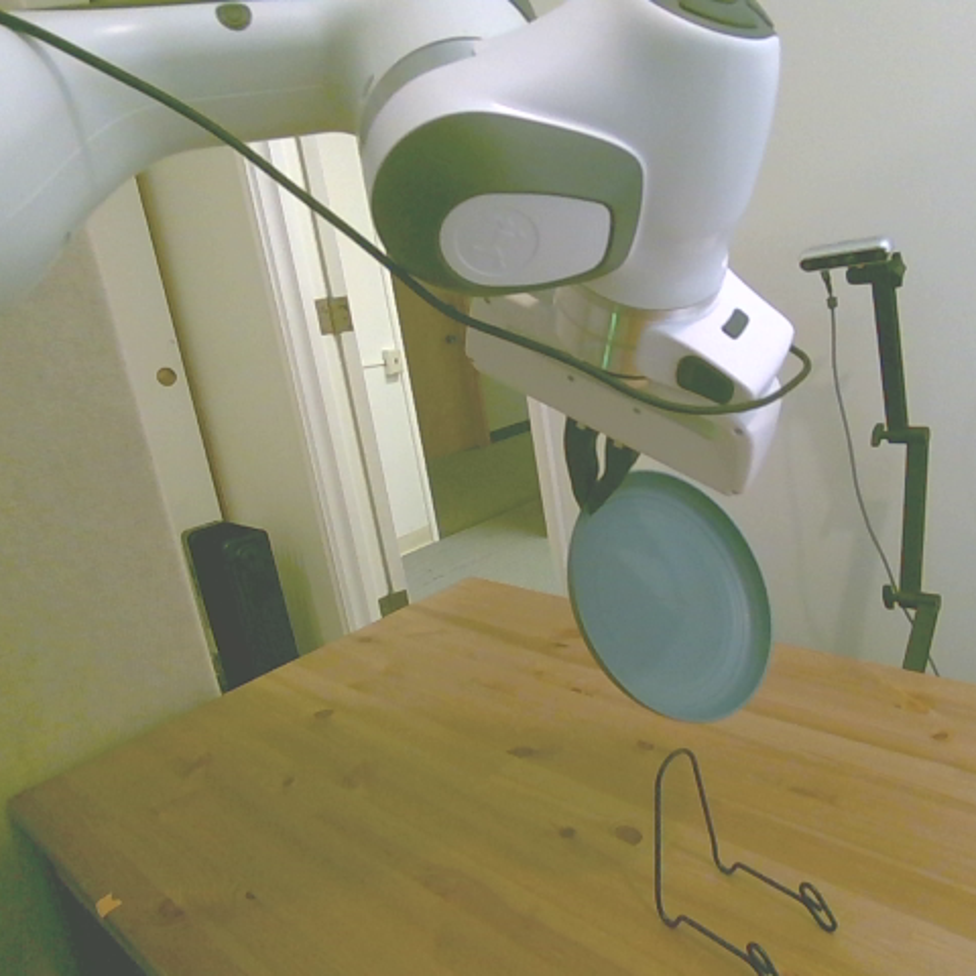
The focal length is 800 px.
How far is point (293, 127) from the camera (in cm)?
39.4
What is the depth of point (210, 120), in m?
0.374
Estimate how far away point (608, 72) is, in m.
0.304
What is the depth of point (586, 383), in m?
0.478
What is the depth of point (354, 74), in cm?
36.5
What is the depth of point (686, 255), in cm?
37.2
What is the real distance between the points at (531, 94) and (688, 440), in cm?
21.9
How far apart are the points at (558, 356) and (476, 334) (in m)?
0.057
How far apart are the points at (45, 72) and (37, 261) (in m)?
0.072
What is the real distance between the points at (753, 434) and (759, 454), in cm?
1.9
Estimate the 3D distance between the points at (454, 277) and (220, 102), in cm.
14.9
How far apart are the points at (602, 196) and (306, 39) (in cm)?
16.9
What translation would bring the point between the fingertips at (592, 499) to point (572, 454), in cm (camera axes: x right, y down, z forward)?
-1.4, -3.1, -4.2
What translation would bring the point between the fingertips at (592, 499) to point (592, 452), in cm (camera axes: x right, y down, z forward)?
0.0, -3.2, -5.4
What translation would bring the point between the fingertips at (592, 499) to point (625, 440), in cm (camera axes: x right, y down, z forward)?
2.0, -3.8, -7.9
